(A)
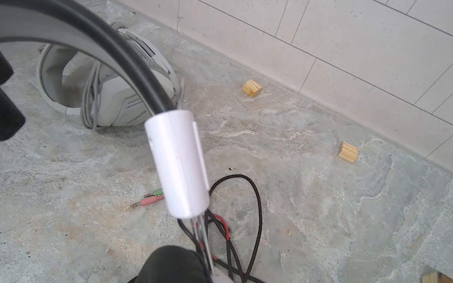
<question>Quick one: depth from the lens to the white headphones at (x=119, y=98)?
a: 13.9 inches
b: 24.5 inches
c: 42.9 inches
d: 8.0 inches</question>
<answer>a</answer>
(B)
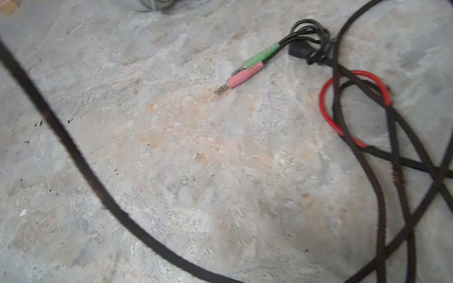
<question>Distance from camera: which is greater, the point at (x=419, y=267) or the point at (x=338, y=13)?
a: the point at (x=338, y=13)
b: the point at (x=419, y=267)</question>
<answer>a</answer>
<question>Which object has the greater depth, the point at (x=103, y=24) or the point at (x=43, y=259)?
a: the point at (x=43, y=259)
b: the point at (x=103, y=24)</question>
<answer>b</answer>
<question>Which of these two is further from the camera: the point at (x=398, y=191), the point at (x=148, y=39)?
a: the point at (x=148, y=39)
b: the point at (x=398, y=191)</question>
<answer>a</answer>
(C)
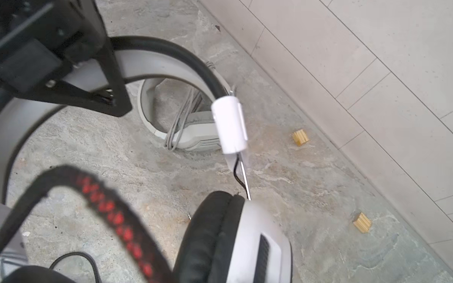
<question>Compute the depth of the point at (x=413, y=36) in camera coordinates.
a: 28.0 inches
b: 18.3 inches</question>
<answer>b</answer>
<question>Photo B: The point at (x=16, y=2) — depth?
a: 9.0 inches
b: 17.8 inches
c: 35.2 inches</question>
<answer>b</answer>
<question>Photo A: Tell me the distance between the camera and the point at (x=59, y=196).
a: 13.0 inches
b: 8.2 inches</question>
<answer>a</answer>
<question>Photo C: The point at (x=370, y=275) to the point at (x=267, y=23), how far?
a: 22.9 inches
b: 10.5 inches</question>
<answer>a</answer>
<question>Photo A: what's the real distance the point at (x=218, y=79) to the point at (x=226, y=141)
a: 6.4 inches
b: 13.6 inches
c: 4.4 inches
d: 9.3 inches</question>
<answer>a</answer>
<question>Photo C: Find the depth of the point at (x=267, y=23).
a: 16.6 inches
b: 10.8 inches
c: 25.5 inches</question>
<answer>c</answer>
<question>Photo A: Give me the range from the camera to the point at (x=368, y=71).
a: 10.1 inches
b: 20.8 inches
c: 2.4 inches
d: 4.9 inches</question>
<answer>b</answer>
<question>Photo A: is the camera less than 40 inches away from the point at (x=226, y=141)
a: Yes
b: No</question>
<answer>a</answer>
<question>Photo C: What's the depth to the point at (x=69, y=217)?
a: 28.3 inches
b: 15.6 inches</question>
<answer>b</answer>
